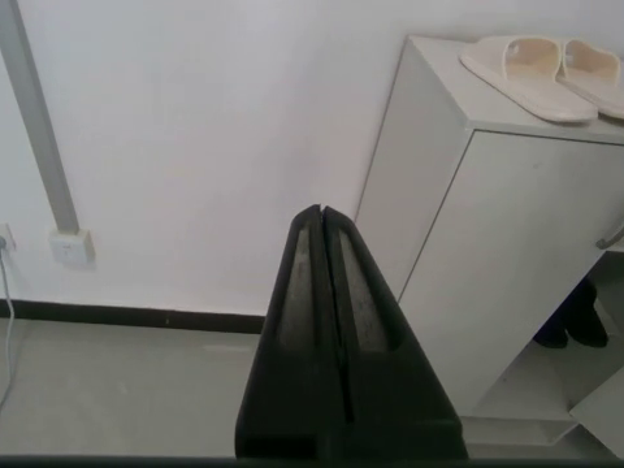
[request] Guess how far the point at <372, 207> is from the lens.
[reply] Approx. 77.9 cm
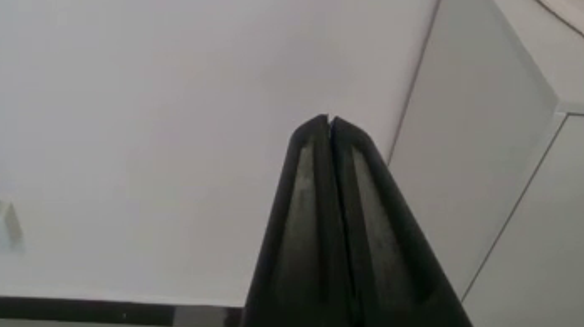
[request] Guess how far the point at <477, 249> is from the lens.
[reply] Approx. 49.6 cm
